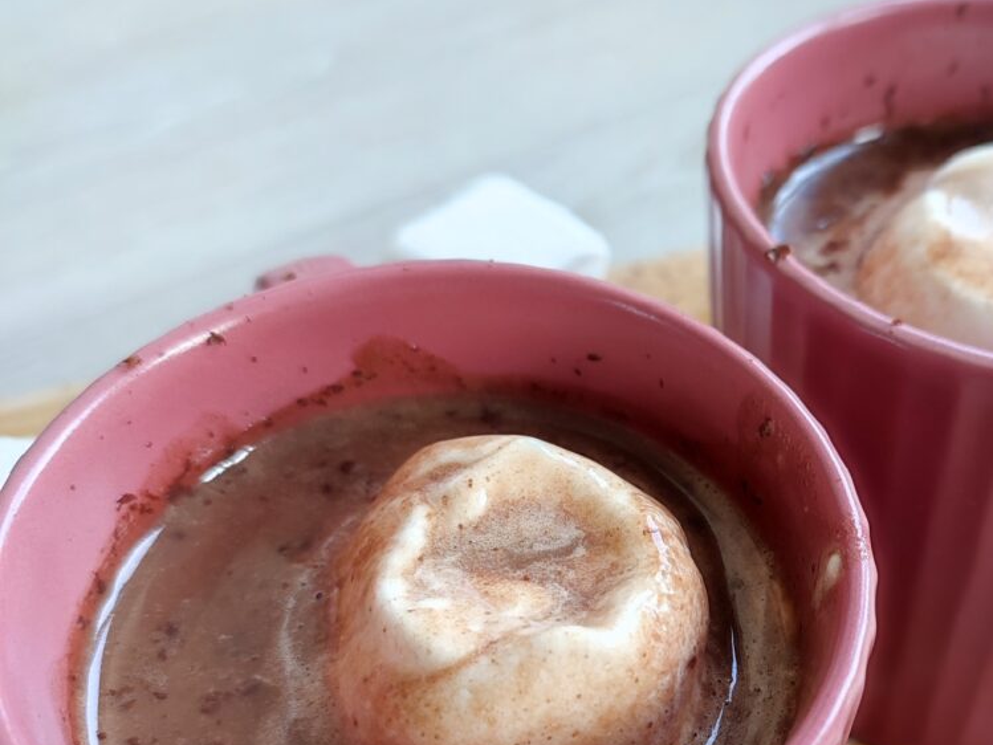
Which one is closer up, the toasted marshmallow at (515,617) or the marshmallow on cutting board at (504,229)?
The toasted marshmallow
Based on this photo, what's the distance between the hot chocolate drink at (435,663) and the marshmallow on cutting board at (504,229)? Give it in m. A rough figure will do.
0.12 meters
